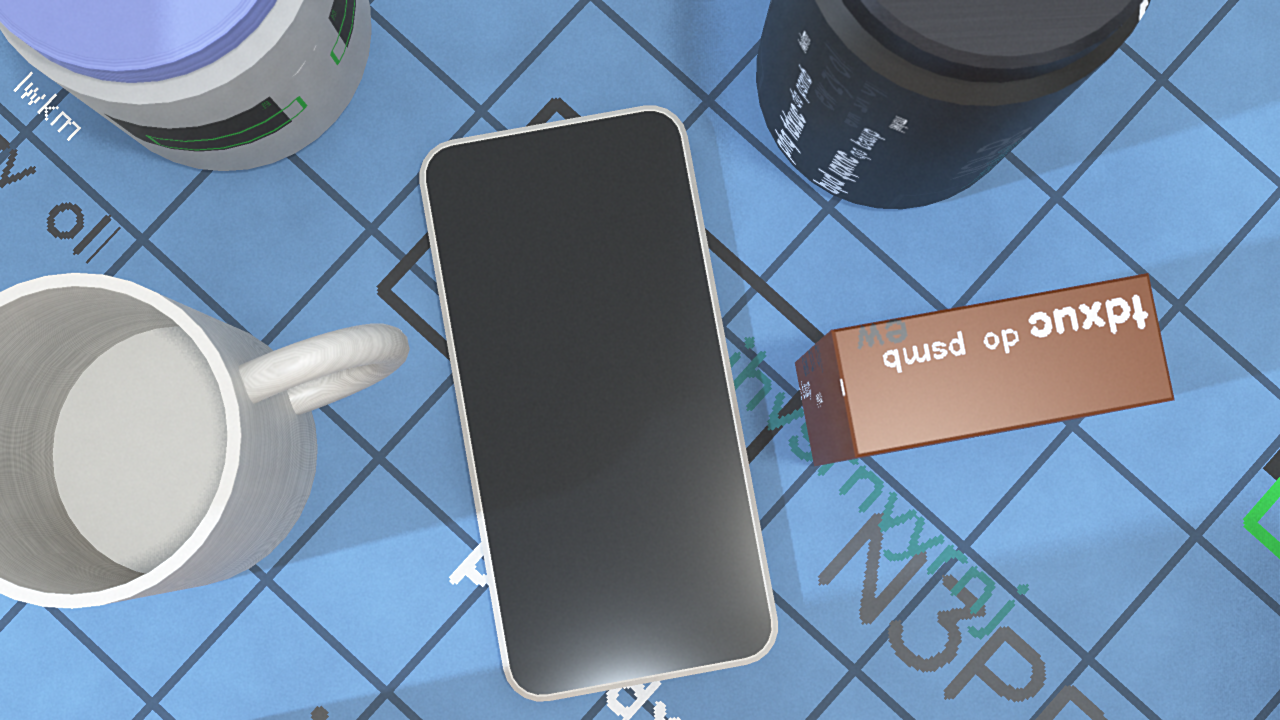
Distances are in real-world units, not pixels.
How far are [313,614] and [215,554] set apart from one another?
7.1 centimetres

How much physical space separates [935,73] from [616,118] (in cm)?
14.5

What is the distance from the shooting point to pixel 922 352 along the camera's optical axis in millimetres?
381

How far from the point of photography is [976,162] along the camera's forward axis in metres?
0.414

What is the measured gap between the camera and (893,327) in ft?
1.250

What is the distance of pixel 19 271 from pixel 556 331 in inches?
6.07

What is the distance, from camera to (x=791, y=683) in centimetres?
46.4

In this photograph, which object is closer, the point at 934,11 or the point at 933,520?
the point at 934,11

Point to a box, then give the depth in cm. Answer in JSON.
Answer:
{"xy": [983, 369], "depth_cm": 38.0}

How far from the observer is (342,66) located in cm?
44.9

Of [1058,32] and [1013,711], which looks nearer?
[1058,32]

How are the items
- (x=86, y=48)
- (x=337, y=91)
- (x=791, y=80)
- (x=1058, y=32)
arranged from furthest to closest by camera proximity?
(x=337, y=91) → (x=791, y=80) → (x=86, y=48) → (x=1058, y=32)

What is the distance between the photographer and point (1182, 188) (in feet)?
1.562

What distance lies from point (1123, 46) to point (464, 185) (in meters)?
0.193

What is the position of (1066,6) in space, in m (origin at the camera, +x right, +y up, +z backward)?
(0.084, 0.070, -0.329)

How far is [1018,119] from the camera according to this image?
0.368 metres

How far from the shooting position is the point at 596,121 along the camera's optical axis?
469 mm

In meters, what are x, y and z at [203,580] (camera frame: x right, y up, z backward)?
(-0.113, -0.057, -0.430)
